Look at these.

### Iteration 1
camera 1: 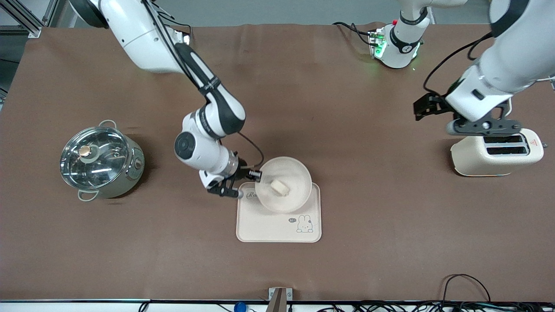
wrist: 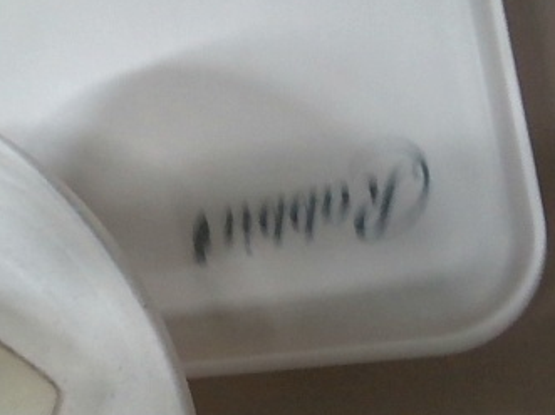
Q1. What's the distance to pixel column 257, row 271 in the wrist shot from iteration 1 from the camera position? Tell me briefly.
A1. Depth: 21.9 cm.


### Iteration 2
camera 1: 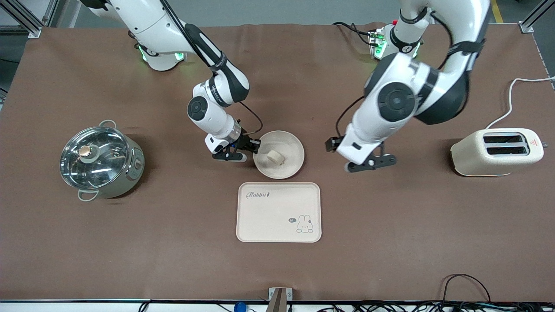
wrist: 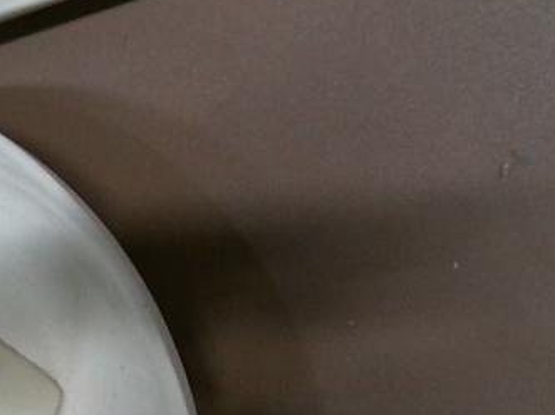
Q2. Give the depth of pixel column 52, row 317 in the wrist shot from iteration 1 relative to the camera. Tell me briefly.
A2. About 18.1 cm from the camera.

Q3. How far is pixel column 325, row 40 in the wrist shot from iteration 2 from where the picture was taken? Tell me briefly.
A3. The depth is 14.6 cm.

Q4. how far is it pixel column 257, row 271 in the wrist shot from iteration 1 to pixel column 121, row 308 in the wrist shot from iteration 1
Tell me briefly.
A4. Around 6.2 cm.

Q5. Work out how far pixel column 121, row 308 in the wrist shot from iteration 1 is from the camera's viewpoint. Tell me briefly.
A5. Roughly 16.7 cm.

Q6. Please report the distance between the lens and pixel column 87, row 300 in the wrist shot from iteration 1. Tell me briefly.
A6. Depth: 17.5 cm.

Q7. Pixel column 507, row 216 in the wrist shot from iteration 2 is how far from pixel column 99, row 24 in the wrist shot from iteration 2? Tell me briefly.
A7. It comes to 10.7 cm.

